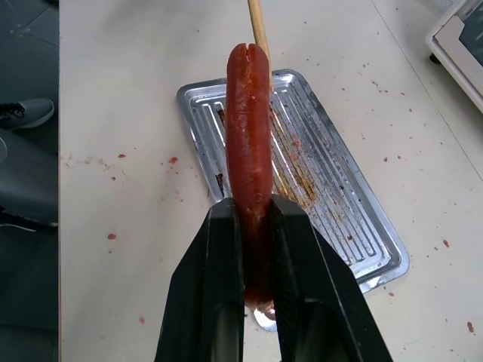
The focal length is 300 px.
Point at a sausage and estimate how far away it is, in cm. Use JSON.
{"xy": [247, 122], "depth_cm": 9.3}
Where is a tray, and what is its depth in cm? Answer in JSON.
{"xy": [318, 173], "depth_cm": 27.4}
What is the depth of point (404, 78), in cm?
36.1
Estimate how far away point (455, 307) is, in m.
0.25
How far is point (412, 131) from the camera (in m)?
0.32
